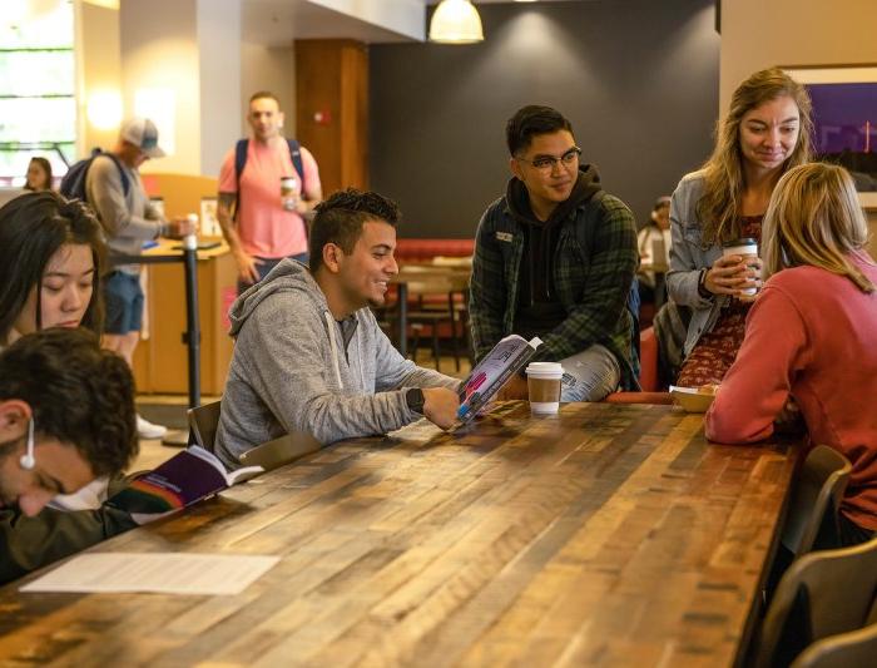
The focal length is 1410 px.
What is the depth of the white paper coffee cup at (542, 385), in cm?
375.4
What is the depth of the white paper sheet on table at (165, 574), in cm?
201.8
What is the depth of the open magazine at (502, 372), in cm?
350.8
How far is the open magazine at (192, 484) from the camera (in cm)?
249.0
